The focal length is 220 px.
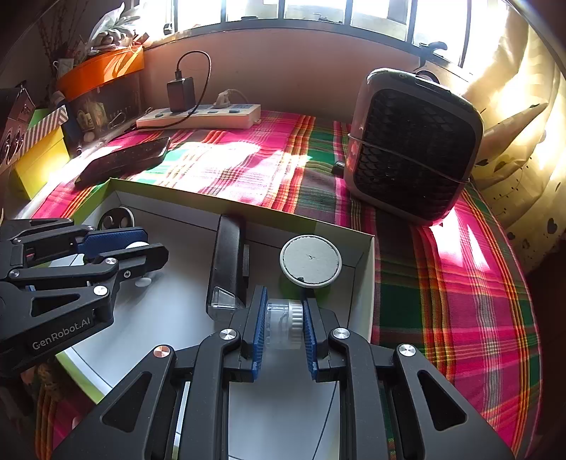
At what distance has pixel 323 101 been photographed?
39.5cm

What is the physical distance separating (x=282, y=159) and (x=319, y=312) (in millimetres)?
205

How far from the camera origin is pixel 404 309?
132 mm

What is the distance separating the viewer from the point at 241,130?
31.5 cm

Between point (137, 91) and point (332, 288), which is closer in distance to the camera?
point (332, 288)

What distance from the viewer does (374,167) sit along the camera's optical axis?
0.167 meters

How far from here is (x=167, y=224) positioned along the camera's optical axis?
0.556ft

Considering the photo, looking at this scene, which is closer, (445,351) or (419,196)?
(445,351)

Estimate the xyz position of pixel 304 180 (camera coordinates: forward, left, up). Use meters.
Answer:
(0.222, -0.024, 0.060)

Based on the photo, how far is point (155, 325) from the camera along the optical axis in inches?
4.50

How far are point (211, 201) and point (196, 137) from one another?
0.213 m

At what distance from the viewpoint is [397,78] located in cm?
11.5

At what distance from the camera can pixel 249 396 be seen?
0.093 metres

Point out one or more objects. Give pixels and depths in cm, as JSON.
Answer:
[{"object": "white ribbed cap", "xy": [296, 322], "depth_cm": 9.9}, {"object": "white round lid", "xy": [310, 260], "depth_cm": 11.6}, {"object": "grey fan heater", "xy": [410, 149], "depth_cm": 14.0}]

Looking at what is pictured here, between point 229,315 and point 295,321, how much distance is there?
0.122ft

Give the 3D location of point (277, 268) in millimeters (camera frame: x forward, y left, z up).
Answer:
(148, 3, -21)

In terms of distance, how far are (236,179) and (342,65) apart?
35.6cm

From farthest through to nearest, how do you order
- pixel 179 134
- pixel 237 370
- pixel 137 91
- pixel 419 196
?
pixel 137 91 > pixel 179 134 > pixel 419 196 > pixel 237 370
